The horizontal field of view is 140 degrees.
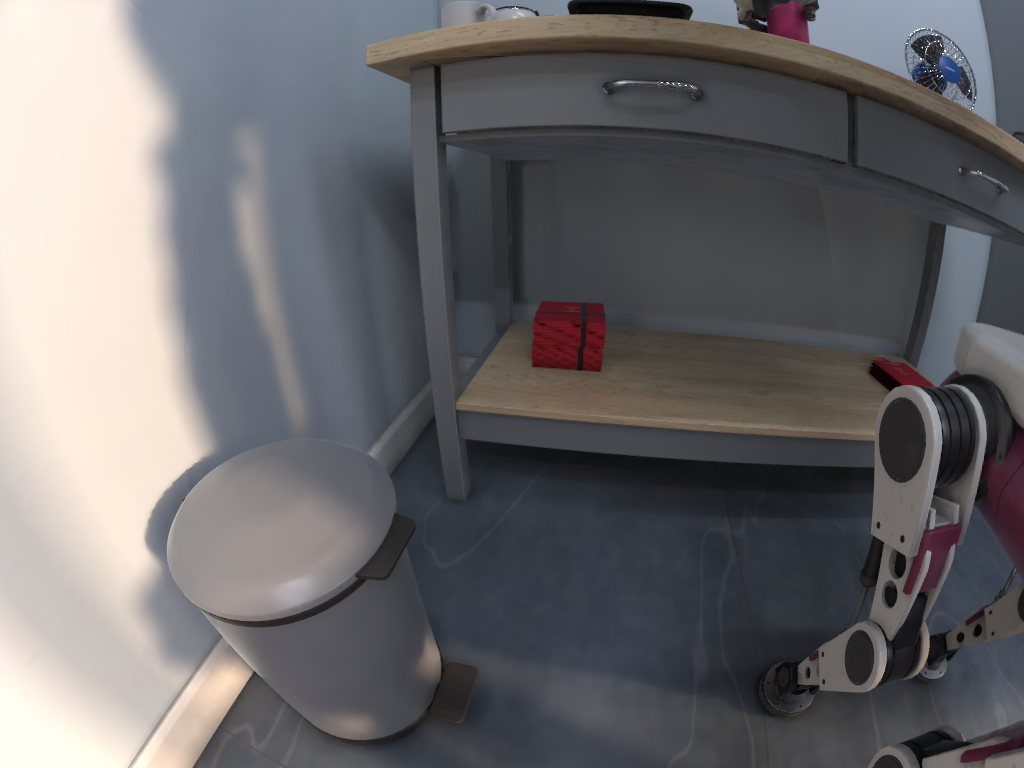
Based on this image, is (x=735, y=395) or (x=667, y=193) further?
(x=667, y=193)

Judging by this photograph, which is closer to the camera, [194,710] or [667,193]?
[194,710]

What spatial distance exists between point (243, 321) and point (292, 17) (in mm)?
516

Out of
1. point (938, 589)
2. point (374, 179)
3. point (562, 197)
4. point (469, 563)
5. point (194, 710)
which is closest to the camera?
point (938, 589)

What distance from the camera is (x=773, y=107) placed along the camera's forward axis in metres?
0.430

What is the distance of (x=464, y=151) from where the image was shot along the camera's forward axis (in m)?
1.074

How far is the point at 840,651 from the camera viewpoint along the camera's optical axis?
0.922 feet

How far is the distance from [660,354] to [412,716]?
89.4 centimetres

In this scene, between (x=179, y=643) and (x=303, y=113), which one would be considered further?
(x=303, y=113)

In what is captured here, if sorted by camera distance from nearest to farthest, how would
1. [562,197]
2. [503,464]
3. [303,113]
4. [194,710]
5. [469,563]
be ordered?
1. [194,710]
2. [303,113]
3. [469,563]
4. [503,464]
5. [562,197]

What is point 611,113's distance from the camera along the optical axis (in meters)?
0.498

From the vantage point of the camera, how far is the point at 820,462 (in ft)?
2.177

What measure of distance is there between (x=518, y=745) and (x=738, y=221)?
126.5 cm

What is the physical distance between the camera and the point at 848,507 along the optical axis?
0.749m

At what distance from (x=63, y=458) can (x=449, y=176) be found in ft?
3.753

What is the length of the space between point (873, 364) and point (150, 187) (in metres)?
1.484

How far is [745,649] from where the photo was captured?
50.6 cm

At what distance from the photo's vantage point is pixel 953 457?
0.197m

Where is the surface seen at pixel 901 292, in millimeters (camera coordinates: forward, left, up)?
(911, -1259, 296)

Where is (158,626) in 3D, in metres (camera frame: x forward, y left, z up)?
(0.331, 0.450, -0.308)

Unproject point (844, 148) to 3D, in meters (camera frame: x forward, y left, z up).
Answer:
(0.421, -0.506, 0.358)

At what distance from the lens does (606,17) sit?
391 mm

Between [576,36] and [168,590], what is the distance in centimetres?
89.5
